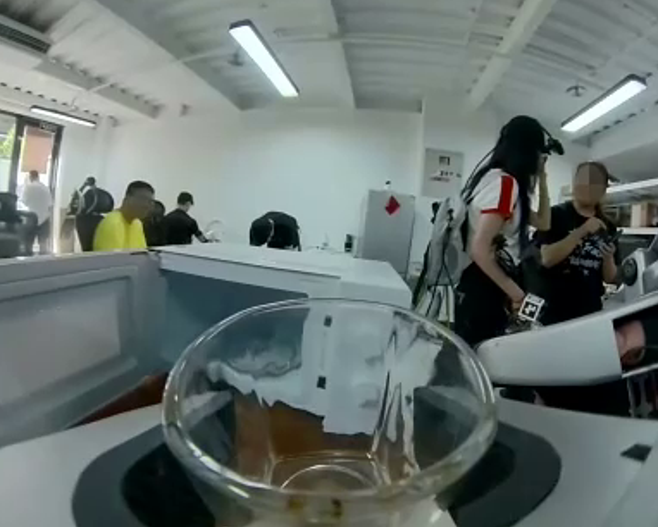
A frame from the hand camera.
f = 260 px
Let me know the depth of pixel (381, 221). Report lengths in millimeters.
About 2703 mm.
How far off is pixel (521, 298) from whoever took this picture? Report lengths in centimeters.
About 86.9 cm.
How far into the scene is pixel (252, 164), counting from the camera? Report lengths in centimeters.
About 351.2 cm.
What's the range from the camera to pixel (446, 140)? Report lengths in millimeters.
About 2932 mm.
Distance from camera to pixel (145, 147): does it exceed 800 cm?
No.
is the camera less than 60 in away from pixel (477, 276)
Yes.
